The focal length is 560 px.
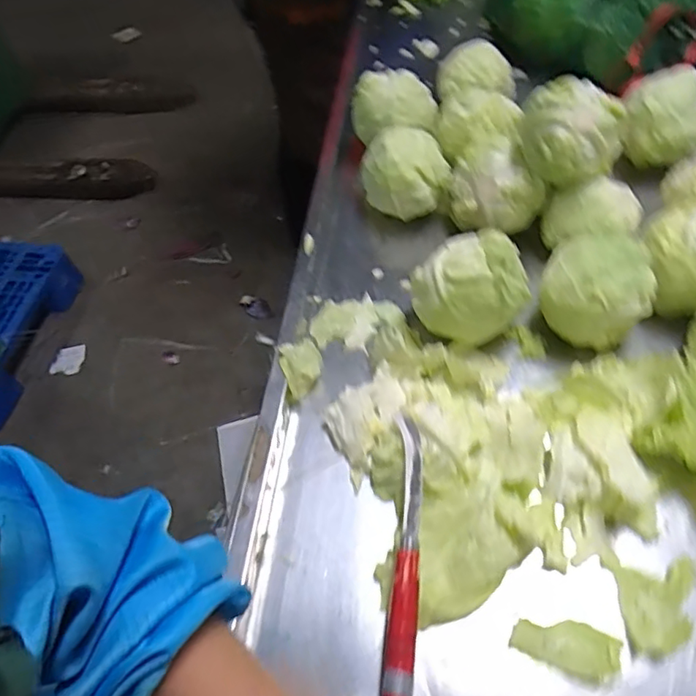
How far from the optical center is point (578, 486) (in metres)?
0.518

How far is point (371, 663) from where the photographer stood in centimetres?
46.1

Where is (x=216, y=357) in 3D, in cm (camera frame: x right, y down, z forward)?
(-42.3, 3.2, 179.5)

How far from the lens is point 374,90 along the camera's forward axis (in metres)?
0.825

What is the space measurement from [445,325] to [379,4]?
3.655ft

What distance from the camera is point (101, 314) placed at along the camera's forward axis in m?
1.936

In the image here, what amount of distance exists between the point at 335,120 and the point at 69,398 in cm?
122.4

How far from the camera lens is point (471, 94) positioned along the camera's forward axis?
2.625 ft

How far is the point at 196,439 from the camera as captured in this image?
1594mm

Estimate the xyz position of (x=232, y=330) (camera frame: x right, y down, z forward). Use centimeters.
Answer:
(-40.1, -5.9, 194.0)

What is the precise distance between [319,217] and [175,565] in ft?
1.854

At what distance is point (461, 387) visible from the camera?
59.8cm

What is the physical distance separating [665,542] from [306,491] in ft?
1.081

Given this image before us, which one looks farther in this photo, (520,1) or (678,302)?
(520,1)

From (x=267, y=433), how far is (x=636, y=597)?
0.361 metres

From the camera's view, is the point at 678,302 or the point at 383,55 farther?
the point at 383,55

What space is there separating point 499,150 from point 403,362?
11.30 inches

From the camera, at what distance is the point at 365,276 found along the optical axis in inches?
29.40

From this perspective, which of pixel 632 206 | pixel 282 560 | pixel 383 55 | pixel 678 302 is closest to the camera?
pixel 282 560

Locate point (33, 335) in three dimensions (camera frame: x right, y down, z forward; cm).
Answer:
(-103.3, -4.0, 184.3)

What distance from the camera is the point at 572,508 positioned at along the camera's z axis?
517mm

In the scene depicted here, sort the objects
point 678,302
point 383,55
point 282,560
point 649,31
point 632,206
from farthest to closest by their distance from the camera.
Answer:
point 383,55 > point 649,31 > point 632,206 > point 678,302 > point 282,560

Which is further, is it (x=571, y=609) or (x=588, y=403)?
(x=588, y=403)
